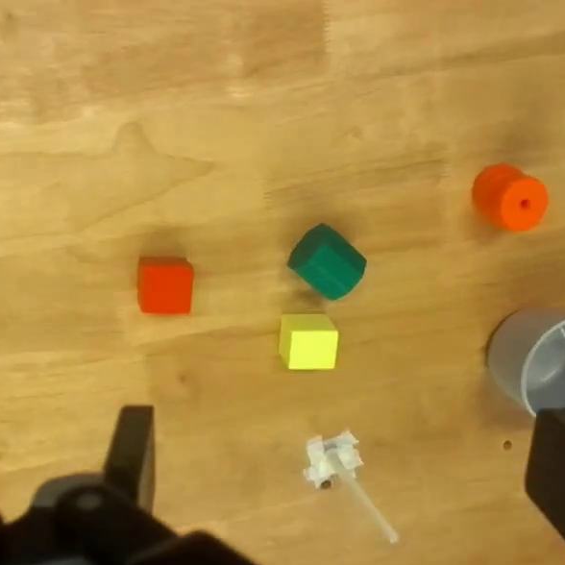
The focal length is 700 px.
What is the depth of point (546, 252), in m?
0.540
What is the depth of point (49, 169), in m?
0.450
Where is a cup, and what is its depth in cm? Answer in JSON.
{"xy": [540, 337], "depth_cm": 49.7}
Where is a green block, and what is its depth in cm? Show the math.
Position in the image: (327, 260)
Edge pixels: (301, 239), (354, 285)
Size in pixels = √((354 − 301)² + (285 − 239)²) = 70 px
True size ≈ 4.8 cm
Depth = focal length × true size / size in pixels = 700 × 4.8 / 70 = 48.0 cm
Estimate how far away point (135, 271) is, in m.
0.481
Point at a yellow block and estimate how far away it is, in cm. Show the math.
Position in the image: (309, 332)
Edge pixels: (280, 342), (337, 342)
Size in pixels = 337 − 280 = 57 px
True size ≈ 4.0 cm
Depth = focal length × true size / size in pixels = 700 × 4.0 / 57 = 49.1 cm
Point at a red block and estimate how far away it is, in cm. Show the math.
Position in the image: (164, 272)
Edge pixels: (165, 257), (165, 314)
Size in pixels = 314 − 257 = 57 px
True size ≈ 3.7 cm
Depth = focal length × true size / size in pixels = 700 × 3.7 / 57 = 45.4 cm
